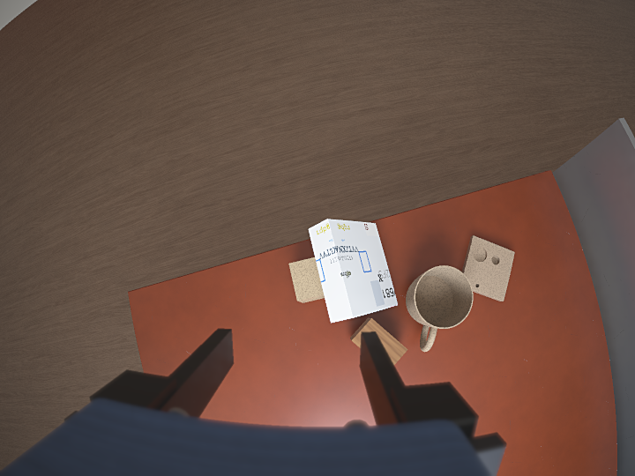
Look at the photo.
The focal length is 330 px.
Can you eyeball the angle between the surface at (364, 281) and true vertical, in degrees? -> 42 degrees
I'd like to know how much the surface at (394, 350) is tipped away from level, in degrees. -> 0 degrees
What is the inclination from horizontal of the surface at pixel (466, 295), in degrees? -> 89 degrees
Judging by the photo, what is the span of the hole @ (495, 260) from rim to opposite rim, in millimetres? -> 15 mm
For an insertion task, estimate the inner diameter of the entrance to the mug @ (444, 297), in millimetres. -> 83 mm
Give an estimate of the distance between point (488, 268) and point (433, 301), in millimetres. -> 107 mm
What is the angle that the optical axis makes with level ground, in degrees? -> 76 degrees
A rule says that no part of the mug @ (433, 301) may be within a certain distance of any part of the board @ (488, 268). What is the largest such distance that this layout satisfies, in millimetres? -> 12 mm
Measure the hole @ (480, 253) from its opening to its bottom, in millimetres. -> 6 mm
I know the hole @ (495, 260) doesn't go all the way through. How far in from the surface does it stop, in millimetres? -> 9 mm
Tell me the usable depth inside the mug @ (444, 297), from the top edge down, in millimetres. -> 70 mm
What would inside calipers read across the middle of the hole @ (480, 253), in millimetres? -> 26 mm
